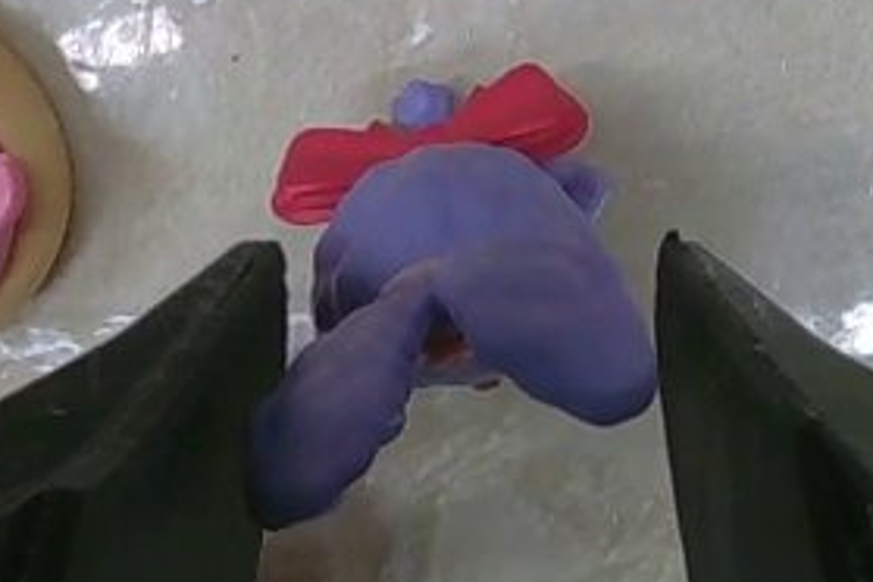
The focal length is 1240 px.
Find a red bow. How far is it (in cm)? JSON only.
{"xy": [520, 111], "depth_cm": 16.4}
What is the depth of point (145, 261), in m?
0.195
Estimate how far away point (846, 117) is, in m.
0.183
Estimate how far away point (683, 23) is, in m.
0.185
